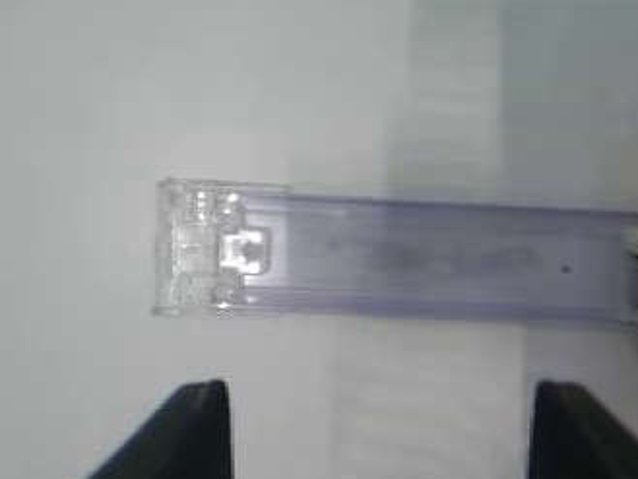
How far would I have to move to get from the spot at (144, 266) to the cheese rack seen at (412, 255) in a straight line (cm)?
7.9 cm
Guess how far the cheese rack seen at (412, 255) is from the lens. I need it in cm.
Maybe 27.8 cm.
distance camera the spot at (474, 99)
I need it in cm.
Approximately 27.0 cm.
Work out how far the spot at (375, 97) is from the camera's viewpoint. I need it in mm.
271 mm, roughly.
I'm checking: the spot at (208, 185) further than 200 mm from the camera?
yes
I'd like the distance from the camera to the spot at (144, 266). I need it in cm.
I'd estimate 28.3 cm.
